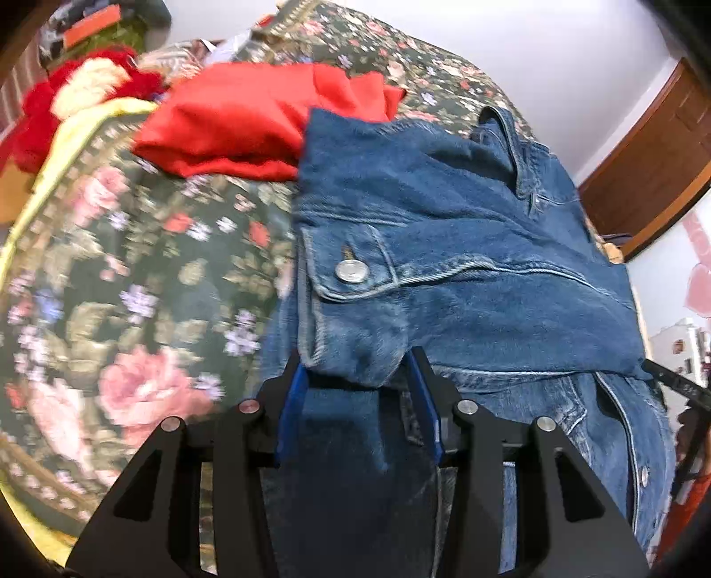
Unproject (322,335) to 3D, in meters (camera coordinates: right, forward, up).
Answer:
(-0.015, 0.123, -0.022)

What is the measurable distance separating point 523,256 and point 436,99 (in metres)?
0.288

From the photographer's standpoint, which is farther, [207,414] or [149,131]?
[149,131]

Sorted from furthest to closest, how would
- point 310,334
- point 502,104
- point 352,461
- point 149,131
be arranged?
point 502,104 > point 149,131 > point 310,334 > point 352,461

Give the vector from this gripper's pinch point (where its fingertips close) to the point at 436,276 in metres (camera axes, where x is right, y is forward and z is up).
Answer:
(0.044, 0.015, 0.040)

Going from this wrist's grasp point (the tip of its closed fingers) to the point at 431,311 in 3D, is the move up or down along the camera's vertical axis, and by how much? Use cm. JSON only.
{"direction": "up", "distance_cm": 2.2}

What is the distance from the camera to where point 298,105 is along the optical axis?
211 mm

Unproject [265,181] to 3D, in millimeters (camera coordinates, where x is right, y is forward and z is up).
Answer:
(-75, 207, 88)

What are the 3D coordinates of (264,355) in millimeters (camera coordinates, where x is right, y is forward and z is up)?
(-53, 147, -39)

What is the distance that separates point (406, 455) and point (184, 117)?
0.895 ft

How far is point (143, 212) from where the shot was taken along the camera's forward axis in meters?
0.152

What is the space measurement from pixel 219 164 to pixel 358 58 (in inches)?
15.07

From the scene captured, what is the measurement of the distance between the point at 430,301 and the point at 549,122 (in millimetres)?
2020

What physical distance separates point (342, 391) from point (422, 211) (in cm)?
13.7

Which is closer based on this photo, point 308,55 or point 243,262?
point 243,262

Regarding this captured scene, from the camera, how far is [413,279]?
144 mm

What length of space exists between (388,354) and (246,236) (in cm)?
12.0

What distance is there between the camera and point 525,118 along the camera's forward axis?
4.155 feet

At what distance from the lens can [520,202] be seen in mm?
243

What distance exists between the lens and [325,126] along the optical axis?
18.7cm

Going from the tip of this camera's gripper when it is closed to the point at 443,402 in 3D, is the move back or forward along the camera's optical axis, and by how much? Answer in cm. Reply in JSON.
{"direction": "back", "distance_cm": 5.2}

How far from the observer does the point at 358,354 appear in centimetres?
12.2

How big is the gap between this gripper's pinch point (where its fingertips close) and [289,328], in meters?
0.043

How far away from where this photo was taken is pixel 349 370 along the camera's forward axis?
0.396ft

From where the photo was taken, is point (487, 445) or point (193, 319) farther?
point (193, 319)

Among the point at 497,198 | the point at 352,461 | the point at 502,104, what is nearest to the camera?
the point at 352,461

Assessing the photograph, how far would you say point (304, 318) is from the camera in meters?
0.135
